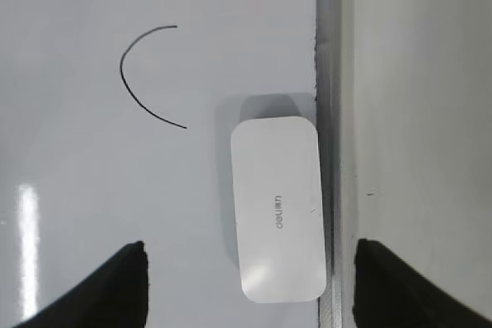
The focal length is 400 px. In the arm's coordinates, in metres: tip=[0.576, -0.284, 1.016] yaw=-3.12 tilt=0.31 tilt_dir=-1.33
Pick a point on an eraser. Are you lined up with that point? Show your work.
Eraser: at (278, 208)
Where the gripper would land: (260, 192)
Error right in the picture: about 0.013 m
Error up in the picture: about -0.011 m
Picture right, in the arm's axes = (cos(yaw), sin(yaw)) = (cos(-3.12), sin(-3.12)) = (-1.000, -0.022)
Picture up, in the arm's axes = (-sin(yaw), cos(yaw)) = (0.022, -1.000)
Move = error right * picture right + error up * picture up = 0.013 * (-1.000, -0.022) + (-0.011) * (0.022, -1.000) = (-0.013, 0.011) m
New position = tip + move = (0.576, -0.284) + (-0.013, 0.011) = (0.563, -0.273) m
Length of the move = sqrt((-0.013)^2 + 0.011^2) = 0.017 m
Lined up (within 0.02 m)? 0.017 < 0.02, so yes
